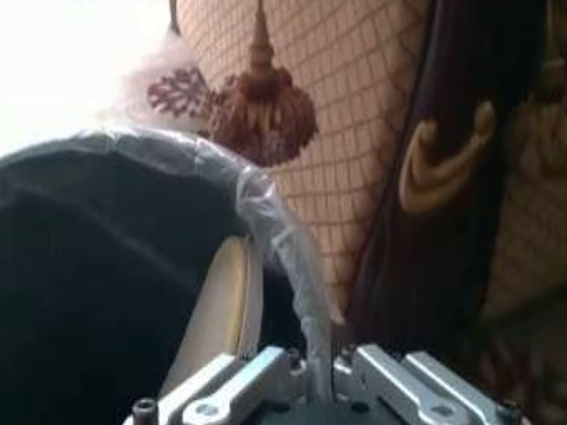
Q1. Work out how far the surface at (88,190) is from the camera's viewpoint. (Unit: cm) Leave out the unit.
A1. 23.7

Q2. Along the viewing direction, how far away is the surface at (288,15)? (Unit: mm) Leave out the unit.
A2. 755

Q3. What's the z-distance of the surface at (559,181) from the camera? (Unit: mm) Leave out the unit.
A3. 665

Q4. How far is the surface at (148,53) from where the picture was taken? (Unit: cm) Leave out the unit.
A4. 143.6

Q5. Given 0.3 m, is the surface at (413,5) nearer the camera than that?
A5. nope

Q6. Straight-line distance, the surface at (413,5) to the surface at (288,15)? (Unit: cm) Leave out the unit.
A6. 27.2

